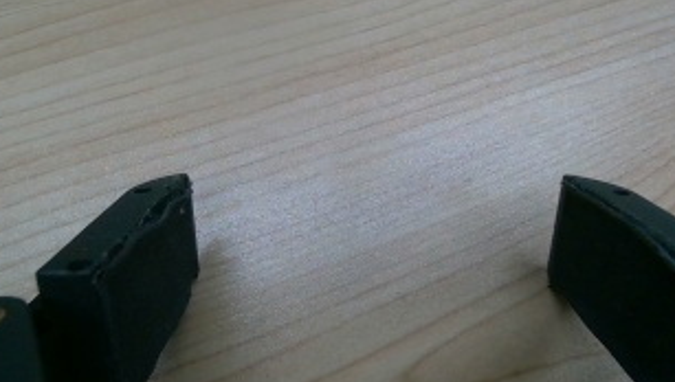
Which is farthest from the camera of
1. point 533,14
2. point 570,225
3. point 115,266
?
point 533,14

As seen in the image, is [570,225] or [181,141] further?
[181,141]

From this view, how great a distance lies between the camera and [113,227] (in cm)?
7.1

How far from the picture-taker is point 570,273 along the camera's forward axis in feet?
0.288

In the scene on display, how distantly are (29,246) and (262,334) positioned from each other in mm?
58

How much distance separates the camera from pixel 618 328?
76 millimetres

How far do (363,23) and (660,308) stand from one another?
104mm

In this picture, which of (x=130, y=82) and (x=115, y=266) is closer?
(x=115, y=266)

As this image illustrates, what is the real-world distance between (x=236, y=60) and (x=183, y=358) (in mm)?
79

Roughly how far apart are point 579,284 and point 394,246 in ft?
0.126

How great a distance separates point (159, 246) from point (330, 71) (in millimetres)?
74

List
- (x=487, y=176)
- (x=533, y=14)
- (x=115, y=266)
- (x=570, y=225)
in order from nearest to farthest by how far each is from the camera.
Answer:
(x=115, y=266)
(x=570, y=225)
(x=487, y=176)
(x=533, y=14)

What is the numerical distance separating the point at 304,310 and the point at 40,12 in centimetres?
12.0

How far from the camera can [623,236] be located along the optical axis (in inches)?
2.90

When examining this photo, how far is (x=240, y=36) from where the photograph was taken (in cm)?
13.6

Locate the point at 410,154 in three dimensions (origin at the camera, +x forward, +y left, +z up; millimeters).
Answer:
(120, -18, 9)

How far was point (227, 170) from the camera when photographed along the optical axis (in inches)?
4.59

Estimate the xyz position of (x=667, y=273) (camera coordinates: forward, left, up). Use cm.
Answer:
(6.6, -4.5, -1.1)

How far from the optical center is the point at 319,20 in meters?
0.140

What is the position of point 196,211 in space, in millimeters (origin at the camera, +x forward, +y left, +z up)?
(112, 33, -5)

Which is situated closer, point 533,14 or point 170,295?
point 170,295

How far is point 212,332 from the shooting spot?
0.100m

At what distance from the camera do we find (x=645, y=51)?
0.448ft
